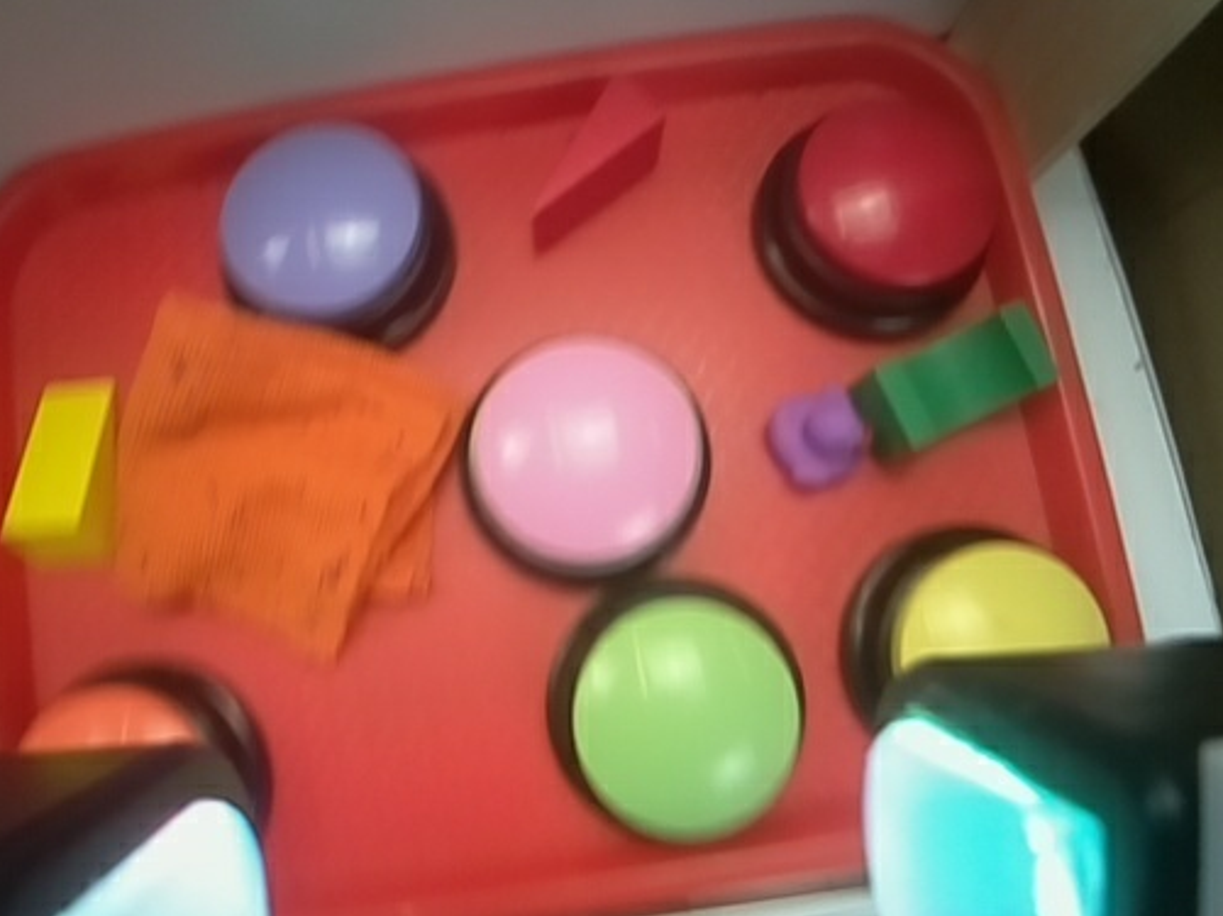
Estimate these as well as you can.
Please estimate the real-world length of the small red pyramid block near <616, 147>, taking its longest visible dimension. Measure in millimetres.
approx. 57 millimetres
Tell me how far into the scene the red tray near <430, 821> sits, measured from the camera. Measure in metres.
approx. 0.275 metres
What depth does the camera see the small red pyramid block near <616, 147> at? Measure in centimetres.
approx. 28.2 centimetres
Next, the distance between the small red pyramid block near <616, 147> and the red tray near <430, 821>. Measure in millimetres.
approx. 244 millimetres
